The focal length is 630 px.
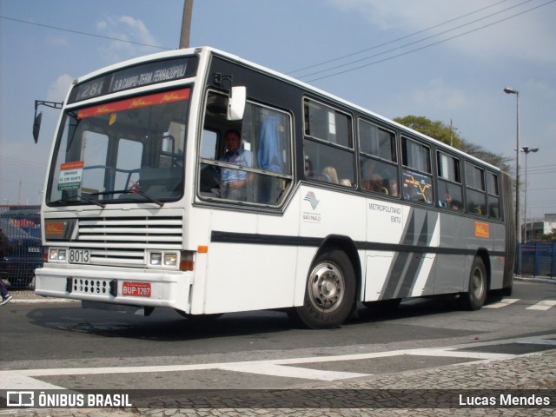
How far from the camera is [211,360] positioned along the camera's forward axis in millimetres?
5844

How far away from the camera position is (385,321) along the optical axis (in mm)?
10461

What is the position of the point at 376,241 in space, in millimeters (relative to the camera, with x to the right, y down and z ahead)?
(1455, 481, 9320)

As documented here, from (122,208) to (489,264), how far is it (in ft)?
30.7

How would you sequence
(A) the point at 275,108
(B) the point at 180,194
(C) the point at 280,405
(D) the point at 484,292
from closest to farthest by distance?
(C) the point at 280,405 → (B) the point at 180,194 → (A) the point at 275,108 → (D) the point at 484,292

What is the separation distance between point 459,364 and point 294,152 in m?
3.36

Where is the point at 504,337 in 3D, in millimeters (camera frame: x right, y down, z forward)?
(3047, 1737, 8500)

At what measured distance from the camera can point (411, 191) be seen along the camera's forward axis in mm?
10570

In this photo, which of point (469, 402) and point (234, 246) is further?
point (234, 246)

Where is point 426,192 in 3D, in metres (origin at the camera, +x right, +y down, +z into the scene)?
(2.63, -0.28, 11.13)

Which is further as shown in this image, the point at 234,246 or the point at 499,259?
the point at 499,259

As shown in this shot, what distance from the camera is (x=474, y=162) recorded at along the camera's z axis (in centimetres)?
1349

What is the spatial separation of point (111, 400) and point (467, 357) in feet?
12.1

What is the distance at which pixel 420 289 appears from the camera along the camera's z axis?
1066cm

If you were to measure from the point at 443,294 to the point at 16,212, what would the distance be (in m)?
9.22

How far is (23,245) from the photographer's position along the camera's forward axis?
13406mm

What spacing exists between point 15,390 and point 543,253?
1241 inches

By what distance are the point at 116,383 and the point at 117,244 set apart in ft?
8.17

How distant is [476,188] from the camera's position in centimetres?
1343

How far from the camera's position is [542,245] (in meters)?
32.0

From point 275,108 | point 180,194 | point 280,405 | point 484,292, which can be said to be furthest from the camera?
point 484,292

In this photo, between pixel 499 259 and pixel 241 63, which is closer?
pixel 241 63

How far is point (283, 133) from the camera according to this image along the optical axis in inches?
303
